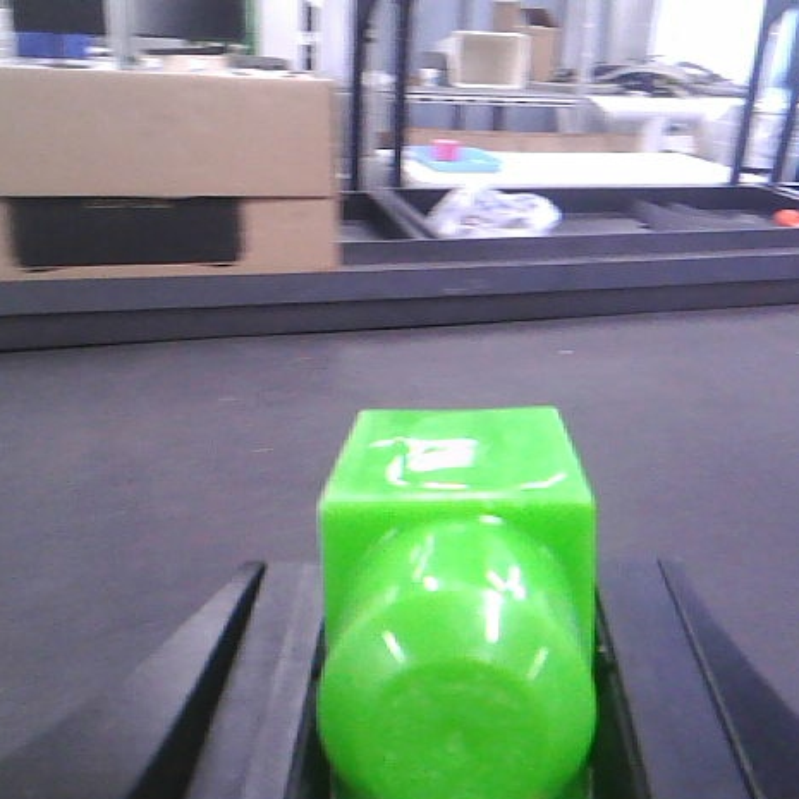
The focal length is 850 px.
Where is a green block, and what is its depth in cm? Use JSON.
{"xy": [456, 708], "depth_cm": 8.4}
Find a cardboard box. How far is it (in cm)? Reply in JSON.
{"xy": [59, 172], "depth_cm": 87.4}
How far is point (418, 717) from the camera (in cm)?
8.5
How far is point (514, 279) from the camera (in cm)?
105.0
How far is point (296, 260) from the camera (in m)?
0.99
